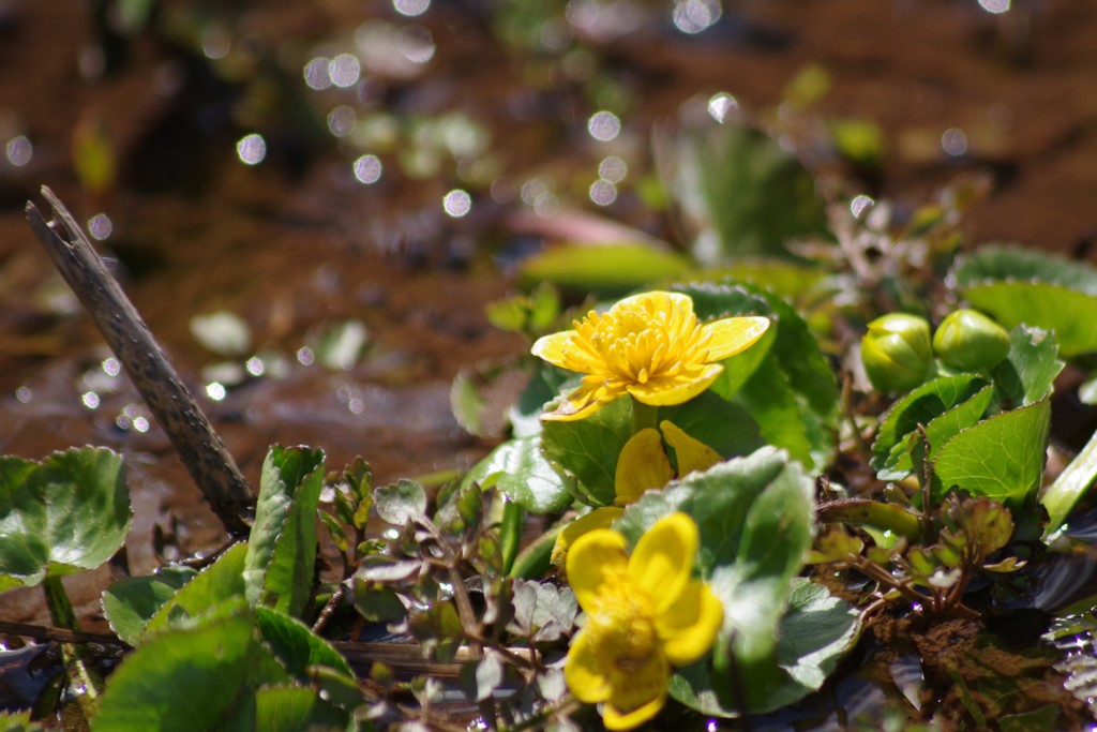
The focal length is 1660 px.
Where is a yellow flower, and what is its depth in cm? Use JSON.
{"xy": [645, 352], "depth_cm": 27.0}
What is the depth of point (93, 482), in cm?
29.3
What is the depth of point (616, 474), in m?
0.281
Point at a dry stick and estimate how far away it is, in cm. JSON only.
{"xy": [145, 364], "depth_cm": 29.2}
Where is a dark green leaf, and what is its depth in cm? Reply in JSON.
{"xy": [794, 653], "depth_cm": 25.9}
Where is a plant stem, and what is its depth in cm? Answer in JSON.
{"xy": [73, 650], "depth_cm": 29.0}
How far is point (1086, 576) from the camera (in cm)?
27.9
